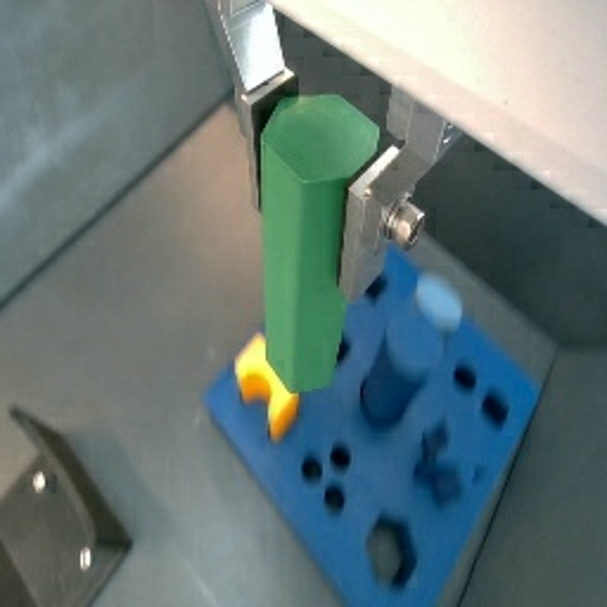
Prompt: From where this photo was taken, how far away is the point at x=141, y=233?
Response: 0.469 meters.

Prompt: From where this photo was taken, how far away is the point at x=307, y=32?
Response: 0.458 meters.

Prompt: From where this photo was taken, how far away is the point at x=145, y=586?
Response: 0.332 meters.

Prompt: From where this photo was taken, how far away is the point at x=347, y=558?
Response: 0.298 meters.

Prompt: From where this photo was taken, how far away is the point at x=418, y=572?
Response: 0.296 meters.

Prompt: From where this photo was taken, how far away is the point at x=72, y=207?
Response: 0.457 meters.

